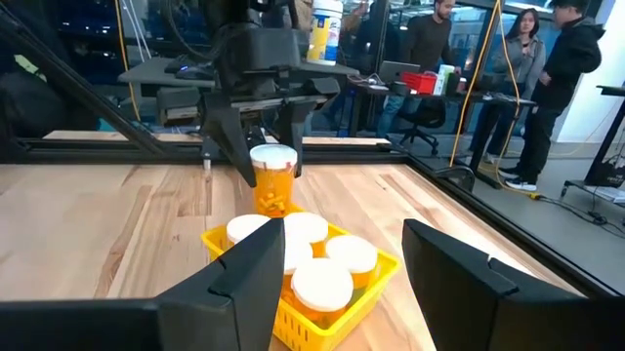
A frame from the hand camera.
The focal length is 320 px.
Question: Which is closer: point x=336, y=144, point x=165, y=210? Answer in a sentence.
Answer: Comparing point x=336, y=144 and point x=165, y=210, the smaller distance from the camera belongs to point x=165, y=210.

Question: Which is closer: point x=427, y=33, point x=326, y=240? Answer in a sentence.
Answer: Comparing point x=427, y=33 and point x=326, y=240, the smaller distance from the camera belongs to point x=326, y=240.

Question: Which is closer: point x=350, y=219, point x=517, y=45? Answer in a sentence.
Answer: Comparing point x=350, y=219 and point x=517, y=45, the smaller distance from the camera belongs to point x=350, y=219.

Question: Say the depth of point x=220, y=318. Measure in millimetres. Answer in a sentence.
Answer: From the viewpoint of this photo, point x=220, y=318 is 53 millimeters away.

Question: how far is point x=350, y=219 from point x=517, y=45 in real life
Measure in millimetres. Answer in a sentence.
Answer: Point x=517, y=45 and point x=350, y=219 sit about 2856 millimeters from each other.

